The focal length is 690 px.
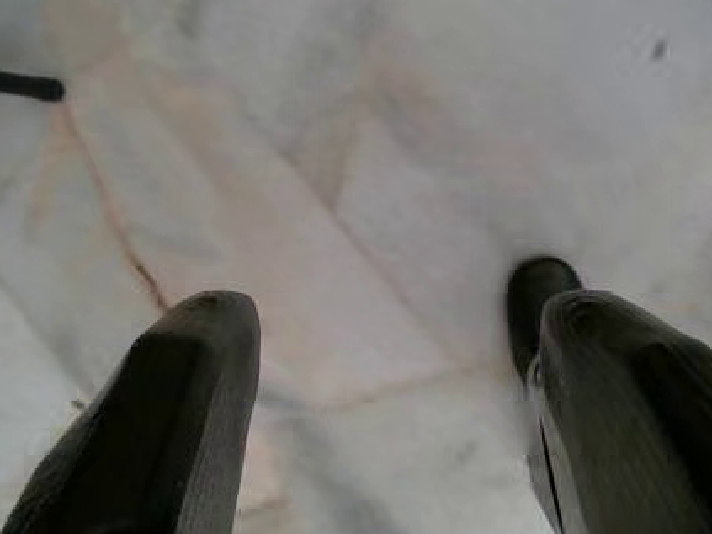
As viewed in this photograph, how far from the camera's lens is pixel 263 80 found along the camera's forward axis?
25.95 inches

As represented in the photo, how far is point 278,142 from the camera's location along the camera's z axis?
65.8 centimetres

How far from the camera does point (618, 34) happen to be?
23.69 inches

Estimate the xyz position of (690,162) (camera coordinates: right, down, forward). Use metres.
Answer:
(0.293, -0.092, 0.594)

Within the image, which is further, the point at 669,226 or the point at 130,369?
the point at 669,226

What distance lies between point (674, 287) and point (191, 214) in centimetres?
45.8

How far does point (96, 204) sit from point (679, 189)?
0.564m

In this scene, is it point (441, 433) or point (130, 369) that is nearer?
point (130, 369)

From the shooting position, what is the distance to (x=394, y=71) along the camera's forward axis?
637 millimetres

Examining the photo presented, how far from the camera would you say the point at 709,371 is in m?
0.071

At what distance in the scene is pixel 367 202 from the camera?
0.645 m

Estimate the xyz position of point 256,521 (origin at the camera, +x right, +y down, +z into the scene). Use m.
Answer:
(-0.100, 0.252, 0.673)

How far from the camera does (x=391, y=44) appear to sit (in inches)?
25.10

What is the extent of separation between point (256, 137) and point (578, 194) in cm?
30.8

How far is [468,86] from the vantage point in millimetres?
626

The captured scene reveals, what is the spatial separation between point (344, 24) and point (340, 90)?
6.3 cm

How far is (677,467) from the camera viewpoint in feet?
0.208

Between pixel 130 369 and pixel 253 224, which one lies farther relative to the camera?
pixel 253 224

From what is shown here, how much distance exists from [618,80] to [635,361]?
23.37 inches

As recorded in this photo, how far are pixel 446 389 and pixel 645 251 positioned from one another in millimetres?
217

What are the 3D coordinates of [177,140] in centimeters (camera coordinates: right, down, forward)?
(-18.0, -12.7, 67.7)
